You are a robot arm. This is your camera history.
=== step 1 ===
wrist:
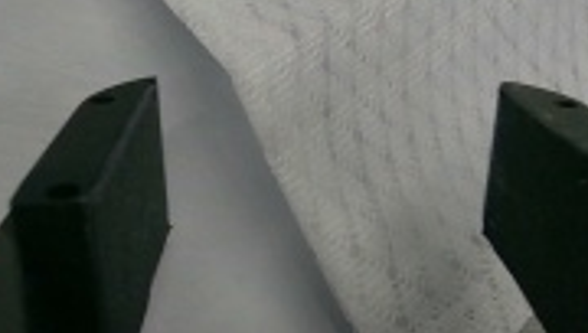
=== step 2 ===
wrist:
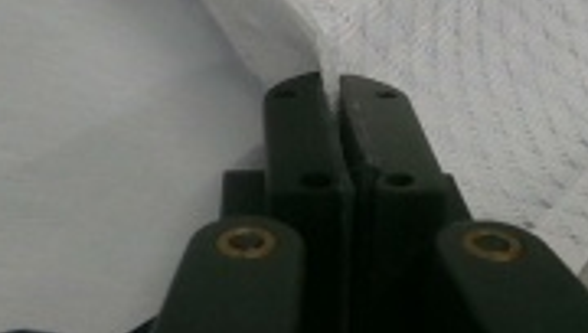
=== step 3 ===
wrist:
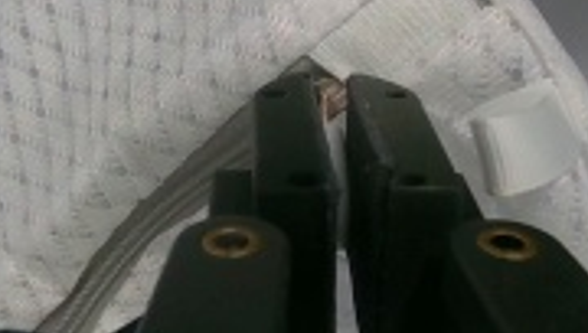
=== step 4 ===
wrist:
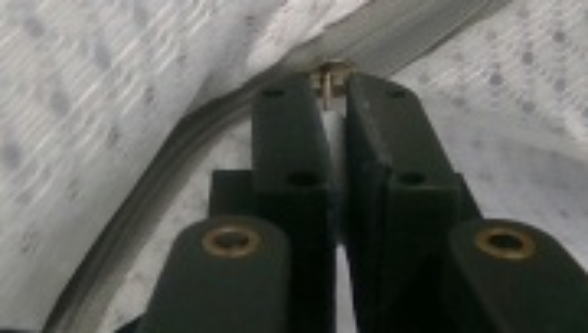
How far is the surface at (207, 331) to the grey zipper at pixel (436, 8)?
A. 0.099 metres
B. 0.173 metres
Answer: A
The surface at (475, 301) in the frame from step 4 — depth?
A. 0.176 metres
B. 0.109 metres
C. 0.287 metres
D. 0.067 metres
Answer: D
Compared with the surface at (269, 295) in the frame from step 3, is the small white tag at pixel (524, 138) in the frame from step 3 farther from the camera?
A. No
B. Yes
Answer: B
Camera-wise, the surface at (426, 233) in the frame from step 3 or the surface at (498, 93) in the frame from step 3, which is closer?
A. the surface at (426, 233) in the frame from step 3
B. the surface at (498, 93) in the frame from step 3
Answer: A
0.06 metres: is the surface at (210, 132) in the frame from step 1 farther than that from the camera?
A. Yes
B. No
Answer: A
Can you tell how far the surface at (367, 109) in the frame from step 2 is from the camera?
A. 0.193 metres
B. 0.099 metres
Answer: B
